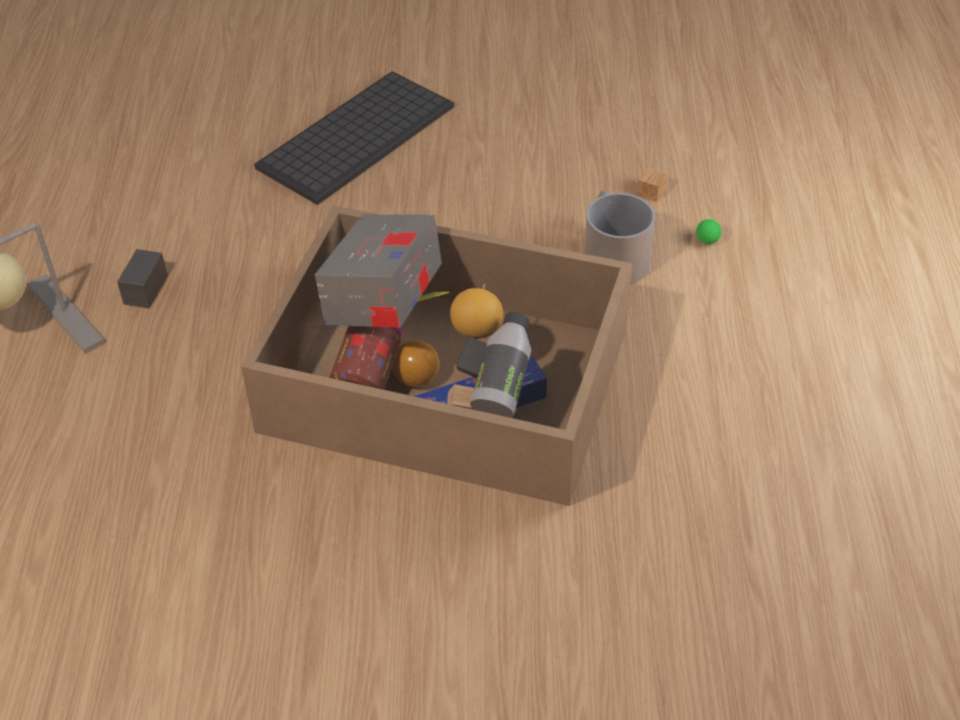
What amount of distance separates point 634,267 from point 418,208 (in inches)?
13.31

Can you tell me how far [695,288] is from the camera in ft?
6.154

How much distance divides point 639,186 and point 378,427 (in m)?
0.602

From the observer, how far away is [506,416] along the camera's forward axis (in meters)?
1.627

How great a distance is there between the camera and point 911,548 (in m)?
1.581

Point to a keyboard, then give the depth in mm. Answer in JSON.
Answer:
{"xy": [353, 137], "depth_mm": 2083}

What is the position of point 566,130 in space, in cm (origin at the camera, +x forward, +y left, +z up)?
(211.5, -13.2, 35.0)

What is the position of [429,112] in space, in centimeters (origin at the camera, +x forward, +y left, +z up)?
(212.7, 7.7, 37.9)

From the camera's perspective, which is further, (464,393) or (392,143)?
(392,143)

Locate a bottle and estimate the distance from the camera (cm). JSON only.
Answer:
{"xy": [503, 368], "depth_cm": 161.0}

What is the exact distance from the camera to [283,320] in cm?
169.2

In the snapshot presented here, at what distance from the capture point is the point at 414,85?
85.45 inches

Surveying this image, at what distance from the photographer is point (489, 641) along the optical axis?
150.4cm

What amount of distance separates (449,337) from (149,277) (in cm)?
40.8

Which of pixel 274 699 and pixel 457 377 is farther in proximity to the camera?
pixel 457 377

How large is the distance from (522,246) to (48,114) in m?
0.861

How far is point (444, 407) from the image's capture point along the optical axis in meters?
1.576

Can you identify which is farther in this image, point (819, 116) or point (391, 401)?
point (819, 116)

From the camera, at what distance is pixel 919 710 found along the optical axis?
144.2 cm
